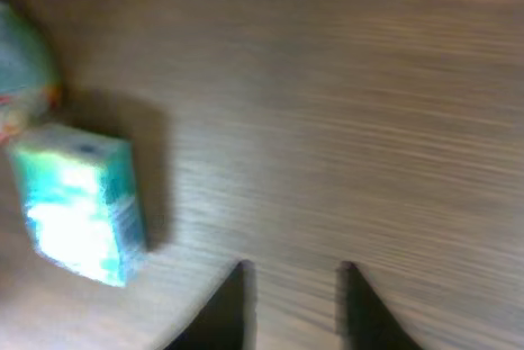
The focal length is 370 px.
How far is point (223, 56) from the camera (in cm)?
14.1
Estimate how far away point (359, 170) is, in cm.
13.6
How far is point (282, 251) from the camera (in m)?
0.165
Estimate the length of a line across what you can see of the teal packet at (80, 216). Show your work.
Physical size ≈ 7.9 cm
Opposite edges: (65, 126), (90, 277)
Size in pixels = √((90 − 65)² + (277 − 126)²) = 153 px
